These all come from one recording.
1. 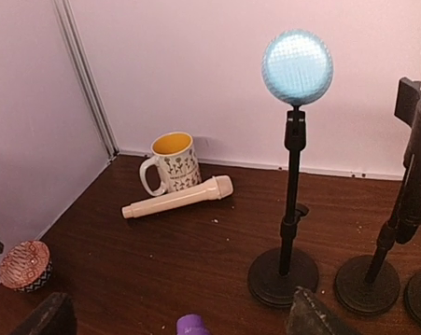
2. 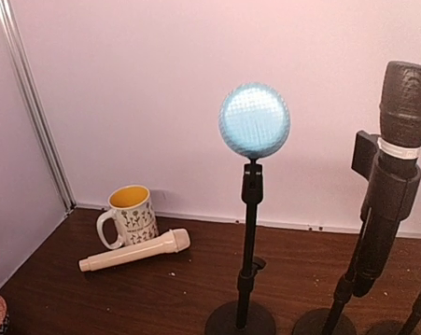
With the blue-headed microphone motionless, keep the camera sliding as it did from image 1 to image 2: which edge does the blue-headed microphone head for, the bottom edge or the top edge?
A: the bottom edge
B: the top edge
A
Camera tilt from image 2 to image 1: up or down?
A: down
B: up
A
